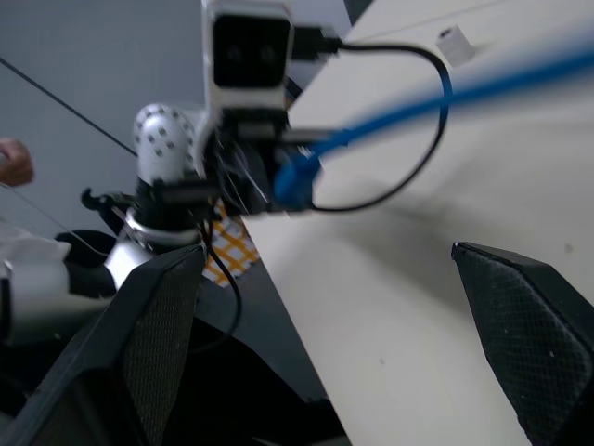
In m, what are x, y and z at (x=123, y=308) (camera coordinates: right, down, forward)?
(-0.031, 0.016, 0.066)

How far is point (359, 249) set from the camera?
0.313m

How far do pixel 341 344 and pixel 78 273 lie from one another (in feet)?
0.750

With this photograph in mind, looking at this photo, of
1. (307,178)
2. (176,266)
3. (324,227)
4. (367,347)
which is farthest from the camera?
(324,227)

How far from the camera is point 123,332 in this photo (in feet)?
0.198

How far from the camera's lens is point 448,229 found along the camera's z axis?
25.7 cm

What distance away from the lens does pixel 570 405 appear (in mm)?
60

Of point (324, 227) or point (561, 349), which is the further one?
point (324, 227)

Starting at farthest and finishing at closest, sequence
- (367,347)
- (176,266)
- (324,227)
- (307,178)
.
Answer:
(324,227)
(367,347)
(307,178)
(176,266)

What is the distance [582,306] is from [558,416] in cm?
2.0

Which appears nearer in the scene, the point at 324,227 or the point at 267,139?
the point at 267,139

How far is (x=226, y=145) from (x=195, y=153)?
0.035 metres

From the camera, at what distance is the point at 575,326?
6.0 centimetres

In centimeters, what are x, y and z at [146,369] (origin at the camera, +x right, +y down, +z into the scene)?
(-2.6, 2.6, 6.4)

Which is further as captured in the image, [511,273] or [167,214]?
[167,214]

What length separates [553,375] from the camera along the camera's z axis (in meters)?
0.063

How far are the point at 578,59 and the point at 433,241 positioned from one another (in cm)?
18.0

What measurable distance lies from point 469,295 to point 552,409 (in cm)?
3.4

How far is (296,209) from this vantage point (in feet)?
0.548

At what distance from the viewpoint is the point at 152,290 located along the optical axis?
70mm

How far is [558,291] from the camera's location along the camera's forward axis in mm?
68

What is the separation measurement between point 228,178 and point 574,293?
6.20 inches

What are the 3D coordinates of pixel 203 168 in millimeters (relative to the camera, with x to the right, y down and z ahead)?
(-53, -33, 220)
